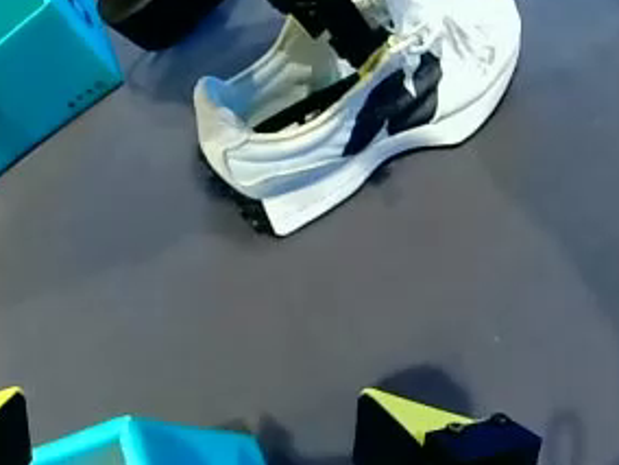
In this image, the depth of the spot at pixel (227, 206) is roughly 374 mm.
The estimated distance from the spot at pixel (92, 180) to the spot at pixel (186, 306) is 191 mm.
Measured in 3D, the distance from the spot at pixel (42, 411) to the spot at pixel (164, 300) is 153 mm.
